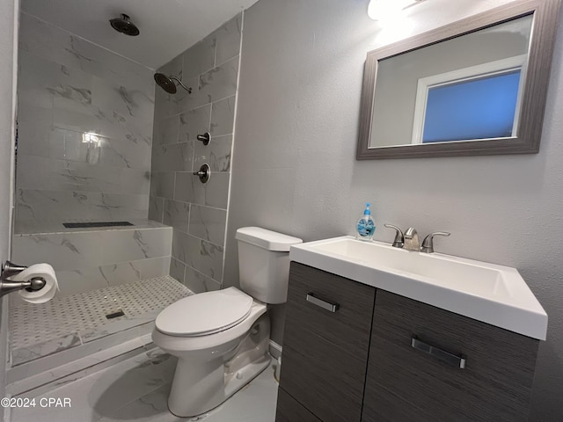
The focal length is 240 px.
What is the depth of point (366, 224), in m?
1.061
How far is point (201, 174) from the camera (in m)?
1.928
